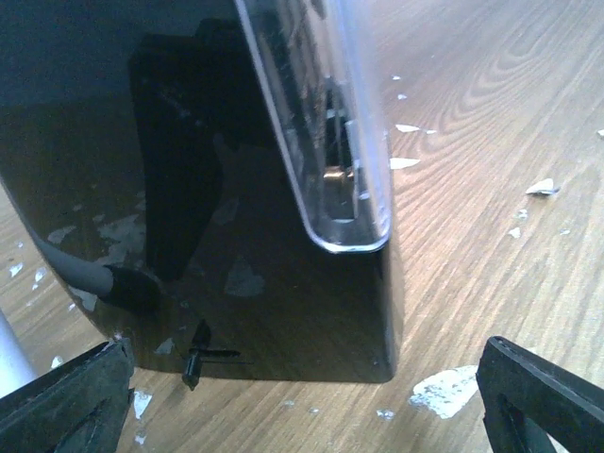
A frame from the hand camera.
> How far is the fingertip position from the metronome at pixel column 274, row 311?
0.6 in.
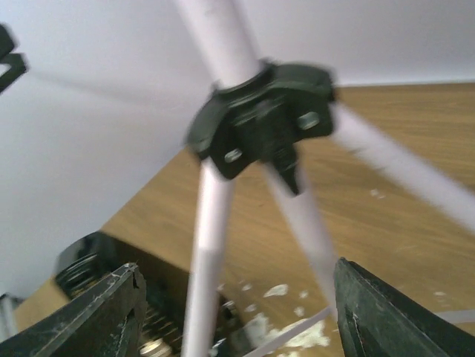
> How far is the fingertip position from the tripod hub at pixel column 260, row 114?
2.3 in.
